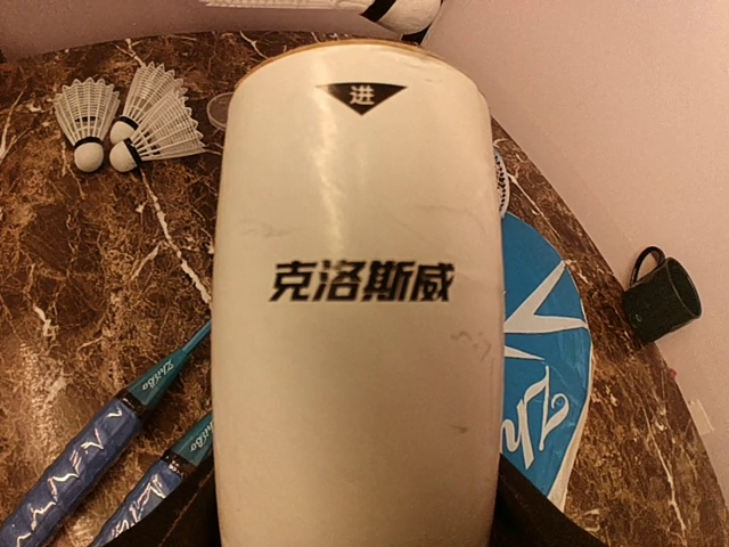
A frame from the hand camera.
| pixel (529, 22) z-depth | 49.0 cm |
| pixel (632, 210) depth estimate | 45.1 cm |
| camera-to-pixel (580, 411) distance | 27.9 cm |
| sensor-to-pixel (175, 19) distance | 43.9 cm |
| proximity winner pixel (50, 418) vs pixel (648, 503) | pixel (50, 418) |
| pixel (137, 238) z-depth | 26.3 cm |
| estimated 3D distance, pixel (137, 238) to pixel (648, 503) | 55.6 cm |
